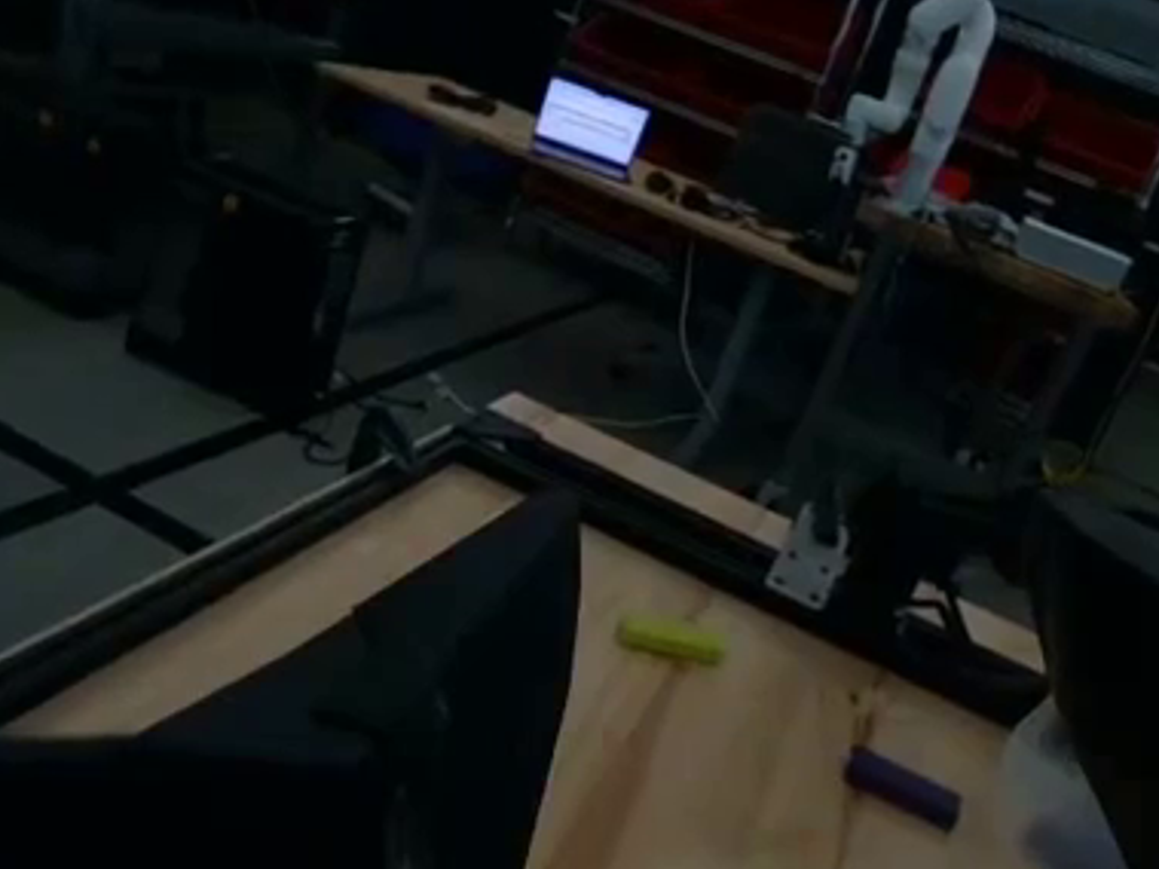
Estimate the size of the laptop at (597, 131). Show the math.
Physical size ~ 29.6 cm
Endpoints: (542, 113), (638, 146)
Apparent size = sqrt((638 - 542)**2 + (146 - 113)**2) = 102 px
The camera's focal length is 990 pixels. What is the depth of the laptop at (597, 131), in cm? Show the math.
Distance from the camera = focal length * physical size / apparent size = 990 * 29.6 / 102 = 287.3 cm
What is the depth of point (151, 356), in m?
2.518
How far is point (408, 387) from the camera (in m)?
2.811
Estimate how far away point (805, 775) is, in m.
0.628
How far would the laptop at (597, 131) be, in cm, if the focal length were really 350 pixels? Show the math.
Distance from the camera = focal length * physical size / apparent size = 350 * 29.6 / 102 = 101.6 cm
